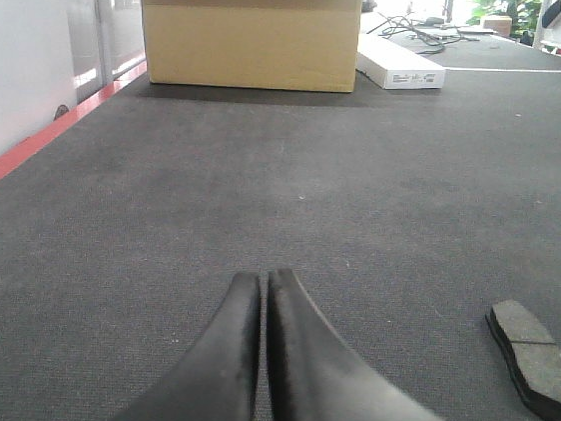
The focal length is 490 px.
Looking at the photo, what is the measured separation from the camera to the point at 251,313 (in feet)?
0.33

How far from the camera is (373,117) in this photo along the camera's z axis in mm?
913

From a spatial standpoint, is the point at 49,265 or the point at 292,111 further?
the point at 292,111

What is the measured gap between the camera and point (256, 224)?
52.7cm

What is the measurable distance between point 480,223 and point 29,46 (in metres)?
0.75

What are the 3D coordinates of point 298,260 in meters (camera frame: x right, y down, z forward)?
(0.017, 0.047, 0.467)

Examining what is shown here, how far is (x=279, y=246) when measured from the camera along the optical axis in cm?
48.8

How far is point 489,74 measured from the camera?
131.2 cm

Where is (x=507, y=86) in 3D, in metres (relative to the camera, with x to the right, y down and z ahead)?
(0.540, -0.296, 1.186)

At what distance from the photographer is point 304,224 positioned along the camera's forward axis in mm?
531

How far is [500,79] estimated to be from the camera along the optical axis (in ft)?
4.13

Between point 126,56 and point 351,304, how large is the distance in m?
1.10

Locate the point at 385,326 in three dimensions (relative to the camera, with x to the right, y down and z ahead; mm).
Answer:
(81, 89, 390)

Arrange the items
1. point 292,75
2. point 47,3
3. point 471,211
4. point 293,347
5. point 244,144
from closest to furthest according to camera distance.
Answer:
point 293,347 < point 471,211 < point 244,144 < point 47,3 < point 292,75

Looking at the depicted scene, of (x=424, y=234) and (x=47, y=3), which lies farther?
(x=47, y=3)

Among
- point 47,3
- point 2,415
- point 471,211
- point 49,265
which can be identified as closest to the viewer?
point 2,415

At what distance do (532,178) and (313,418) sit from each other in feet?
2.26

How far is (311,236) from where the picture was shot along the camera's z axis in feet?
1.66

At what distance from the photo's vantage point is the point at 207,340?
3.54 inches

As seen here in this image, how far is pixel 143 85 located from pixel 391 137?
59.4 centimetres

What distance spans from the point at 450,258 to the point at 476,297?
6.0 centimetres

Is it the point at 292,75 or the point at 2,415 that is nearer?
the point at 2,415

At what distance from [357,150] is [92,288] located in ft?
1.50
